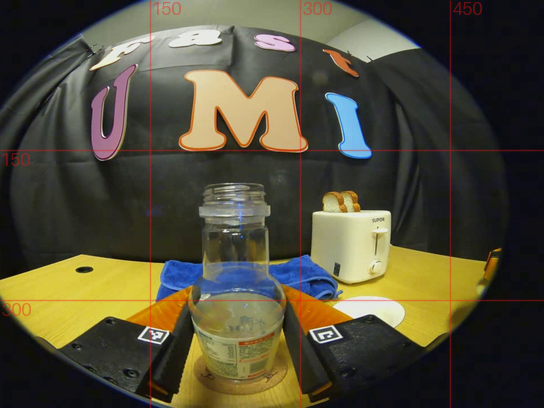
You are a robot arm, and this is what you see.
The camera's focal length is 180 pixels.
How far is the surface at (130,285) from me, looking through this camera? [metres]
0.25 metres

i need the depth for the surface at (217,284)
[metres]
0.09 metres

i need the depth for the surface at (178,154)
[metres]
0.39 metres

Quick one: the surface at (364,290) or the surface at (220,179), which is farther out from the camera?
the surface at (220,179)

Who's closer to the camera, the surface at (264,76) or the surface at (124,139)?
the surface at (124,139)

